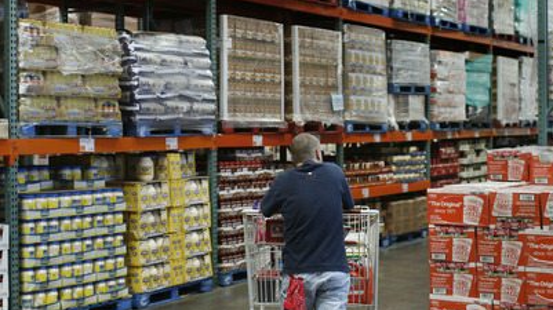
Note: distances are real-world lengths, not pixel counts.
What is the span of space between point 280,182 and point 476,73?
10.7 m

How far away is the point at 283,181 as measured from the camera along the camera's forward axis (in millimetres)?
5391

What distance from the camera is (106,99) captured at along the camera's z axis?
27.3ft

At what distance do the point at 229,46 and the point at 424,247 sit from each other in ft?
17.6

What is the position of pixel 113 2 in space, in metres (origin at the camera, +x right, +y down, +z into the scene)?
(-2.12, -1.99, 11.02)

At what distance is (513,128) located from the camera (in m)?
17.4

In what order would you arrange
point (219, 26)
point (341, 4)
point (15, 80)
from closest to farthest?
point (15, 80) → point (219, 26) → point (341, 4)

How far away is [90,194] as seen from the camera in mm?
8108

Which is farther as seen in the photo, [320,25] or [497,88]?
[497,88]

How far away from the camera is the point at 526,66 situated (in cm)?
1711

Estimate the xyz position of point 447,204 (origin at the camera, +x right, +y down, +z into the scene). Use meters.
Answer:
(1.18, 0.35, 5.91)

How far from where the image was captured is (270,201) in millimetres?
5414

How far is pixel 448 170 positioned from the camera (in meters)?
15.6

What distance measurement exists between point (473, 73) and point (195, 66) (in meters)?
7.53

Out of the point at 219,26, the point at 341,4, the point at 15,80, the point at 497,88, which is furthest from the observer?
the point at 497,88

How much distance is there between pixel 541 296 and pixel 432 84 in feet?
28.7

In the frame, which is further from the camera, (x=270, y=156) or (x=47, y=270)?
(x=270, y=156)

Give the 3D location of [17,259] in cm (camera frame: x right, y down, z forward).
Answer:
(-232, 94, 745)

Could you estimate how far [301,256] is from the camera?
526 centimetres

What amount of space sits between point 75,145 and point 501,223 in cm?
409

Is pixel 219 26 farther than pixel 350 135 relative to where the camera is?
No

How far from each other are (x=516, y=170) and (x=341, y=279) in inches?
89.2

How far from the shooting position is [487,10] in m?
15.4
